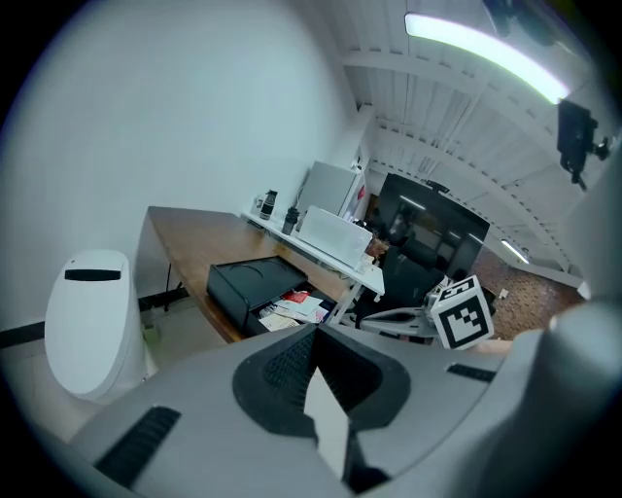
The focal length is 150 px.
From where the camera sits, does the spot at pixel (304, 302) lie nearer than the spot at pixel (384, 174)? Answer: Yes.
If you stretched a string from the spot at pixel (304, 302) straight to the spot at pixel (384, 174), how long would it be? Answer: Approximately 446 cm.
How much distance separates the camera from the spot at pixel (337, 196)? Answer: Approximately 140 cm.
